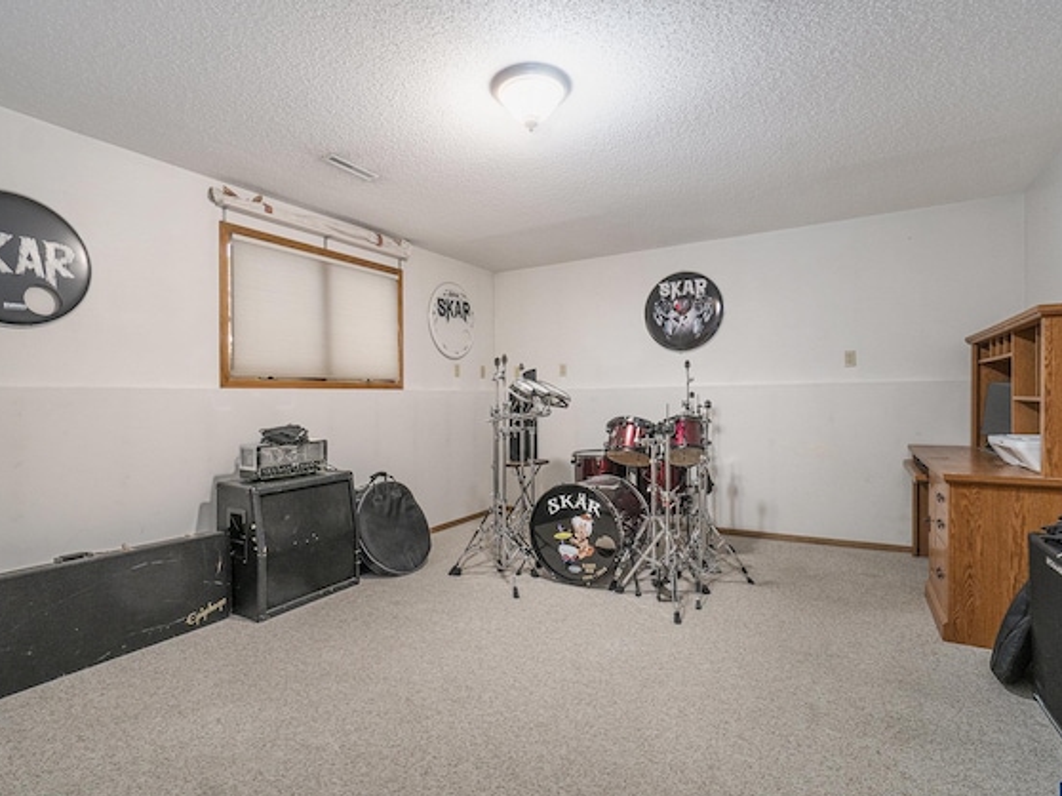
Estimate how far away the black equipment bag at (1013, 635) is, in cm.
201.6
